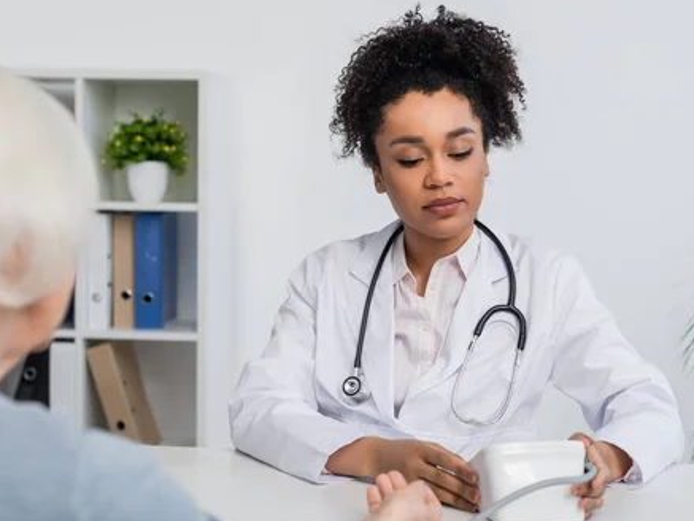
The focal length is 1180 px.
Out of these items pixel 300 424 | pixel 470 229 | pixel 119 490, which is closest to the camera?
pixel 119 490

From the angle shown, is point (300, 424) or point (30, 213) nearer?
point (30, 213)

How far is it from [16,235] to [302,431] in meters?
0.94

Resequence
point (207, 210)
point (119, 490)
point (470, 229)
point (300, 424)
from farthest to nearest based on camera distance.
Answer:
point (207, 210), point (470, 229), point (300, 424), point (119, 490)

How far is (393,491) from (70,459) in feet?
2.18

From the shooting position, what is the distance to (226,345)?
132 inches

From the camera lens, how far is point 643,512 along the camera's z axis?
1.43m

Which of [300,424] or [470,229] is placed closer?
[300,424]

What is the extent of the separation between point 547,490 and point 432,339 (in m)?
0.61

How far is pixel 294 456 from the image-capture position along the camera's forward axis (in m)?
1.65

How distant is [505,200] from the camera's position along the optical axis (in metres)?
3.26

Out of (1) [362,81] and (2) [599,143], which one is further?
(2) [599,143]

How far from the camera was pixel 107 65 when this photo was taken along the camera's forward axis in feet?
11.3

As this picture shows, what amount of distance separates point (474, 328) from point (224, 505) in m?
0.58

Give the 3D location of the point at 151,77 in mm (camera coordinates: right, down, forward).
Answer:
(-525, -493, 3182)

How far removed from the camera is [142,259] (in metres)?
3.25

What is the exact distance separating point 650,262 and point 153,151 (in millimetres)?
1402

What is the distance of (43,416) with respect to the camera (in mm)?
785

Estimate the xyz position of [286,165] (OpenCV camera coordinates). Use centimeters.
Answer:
(-17, -27, 338)

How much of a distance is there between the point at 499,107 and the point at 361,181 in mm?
1368

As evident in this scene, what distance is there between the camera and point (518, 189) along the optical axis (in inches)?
128

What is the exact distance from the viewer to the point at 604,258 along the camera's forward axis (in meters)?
3.24

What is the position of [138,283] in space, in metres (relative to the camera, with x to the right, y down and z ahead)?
(-0.57, 0.06, 3.25)
